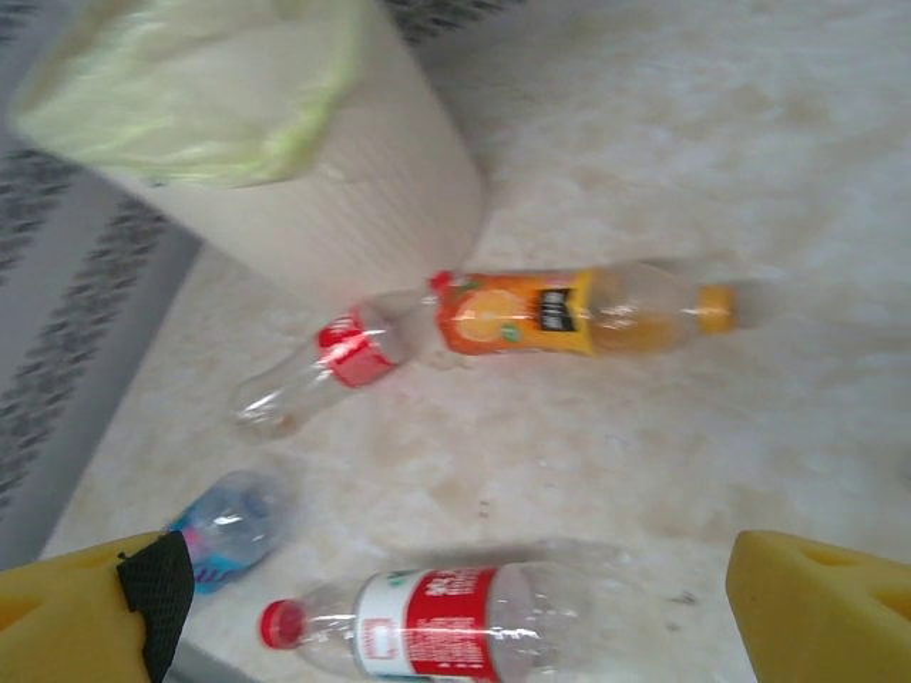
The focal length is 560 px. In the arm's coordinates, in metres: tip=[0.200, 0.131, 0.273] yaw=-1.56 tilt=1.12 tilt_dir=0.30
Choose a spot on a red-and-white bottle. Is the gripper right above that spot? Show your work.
Red-and-white bottle: at (510, 622)
Spot straight below the gripper: (722, 663)
Gap right in the image ≈ -0.091 m
Gap up in the image ≈ 0.020 m
Image right, in the arm's axes = (cos(yaw), sin(yaw)) = (cos(-1.56), sin(-1.56)) = (0.011, -1.000)
Image up, in the arm's axes = (-sin(yaw), cos(yaw)) = (1.000, 0.011)
Move = gap right · image right + gap up · image up = -0.091 · (0.011, -1.000) + 0.020 · (1.000, 0.011) = (0.019, 0.091) m
New position = tip + move = (0.200, 0.131) + (0.019, 0.091) = (0.219, 0.222) m
Length of the move = √(0.019² + 0.091²) = 0.093 m
Lined up (within 0.02 m)? 0.093 ≥ 0.02, so no
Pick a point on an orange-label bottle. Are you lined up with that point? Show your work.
Orange-label bottle: at (491, 312)
Spot straight below the gripper: (722, 663)
Gap right in the image ≈ -0.090 m
Gap up in the image ≈ 0.221 m
Image right, in the arm's axes = (cos(yaw), sin(yaw)) = (cos(-1.56), sin(-1.56)) = (0.011, -1.000)
Image up, in the arm's axes = (-sin(yaw), cos(yaw)) = (1.000, 0.011)
Move = gap right · image right + gap up · image up = -0.090 · (0.011, -1.000) + 0.221 · (1.000, 0.011) = (0.220, 0.092) m
New position = tip + move = (0.200, 0.131) + (0.220, 0.092) = (0.420, 0.223) m
Length of the move = √(0.220² + 0.092²) = 0.238 m
Lined up (within 0.02 m)? 0.238 ≥ 0.02, so no
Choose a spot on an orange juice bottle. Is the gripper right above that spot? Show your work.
Orange juice bottle: at (634, 306)
Spot straight below the gripper: (722, 663)
Gap right in the image ≈ 0.004 m
Gap up in the image ≈ 0.199 m
Image right, in the arm's axes = (cos(yaw), sin(yaw)) = (cos(-1.56), sin(-1.56)) = (0.011, -1.000)
Image up, in the arm's axes = (-sin(yaw), cos(yaw)) = (1.000, 0.011)
Move = gap right · image right + gap up · image up = 0.004 · (0.011, -1.000) + 0.199 · (1.000, 0.011) = (0.199, -0.002) m
New position = tip + move = (0.200, 0.131) + (0.199, -0.002) = (0.399, 0.129) m
Length of the move = √(0.199² + (-0.002)²) = 0.199 m
Lined up (within 0.02 m)? 0.199 ≥ 0.02, so no
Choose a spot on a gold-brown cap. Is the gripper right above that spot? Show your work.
Gold-brown cap: at (716, 316)
Spot straight below the gripper: (722, 663)
Gap right in the image ≈ 0.048 m
Gap up in the image ≈ 0.174 m
Image right, in the arm's axes = (cos(yaw), sin(yaw)) = (cos(-1.56), sin(-1.56)) = (0.011, -1.000)
Image up, in the arm's axes = (-sin(yaw), cos(yaw)) = (1.000, 0.011)
Move = gap right · image right + gap up · image up = 0.048 · (0.011, -1.000) + 0.174 · (1.000, 0.011) = (0.175, -0.046) m
New position = tip + move = (0.200, 0.131) + (0.175, -0.046) = (0.375, 0.085) m
Length of the move = √(0.175² + (-0.046)²) = 0.181 m
Lined up (within 0.02 m)? 0.181 ≥ 0.02, so no
